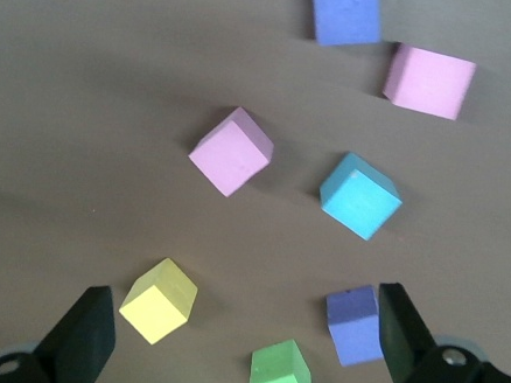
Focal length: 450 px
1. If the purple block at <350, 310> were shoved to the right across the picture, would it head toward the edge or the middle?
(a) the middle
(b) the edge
b
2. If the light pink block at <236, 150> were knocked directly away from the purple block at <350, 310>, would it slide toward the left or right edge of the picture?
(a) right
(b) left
b
